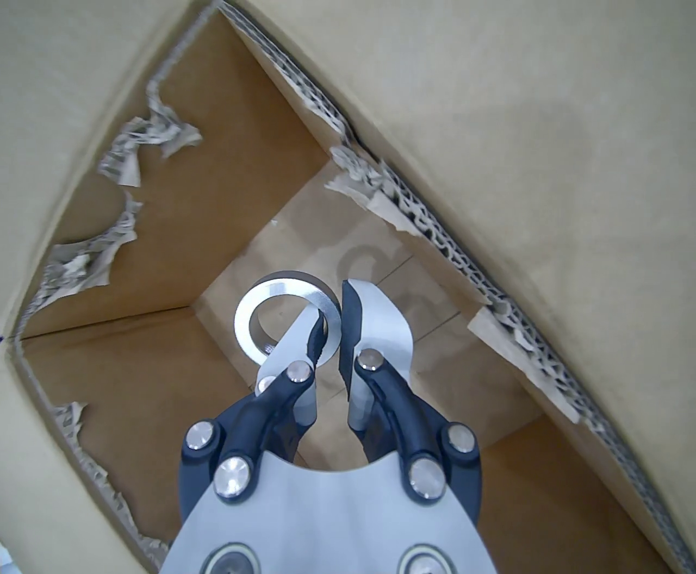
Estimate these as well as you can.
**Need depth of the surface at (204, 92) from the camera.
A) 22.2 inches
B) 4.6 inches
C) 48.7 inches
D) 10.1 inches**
B

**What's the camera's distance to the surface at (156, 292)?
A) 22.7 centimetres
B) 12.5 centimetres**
A

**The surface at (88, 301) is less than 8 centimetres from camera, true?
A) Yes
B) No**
B

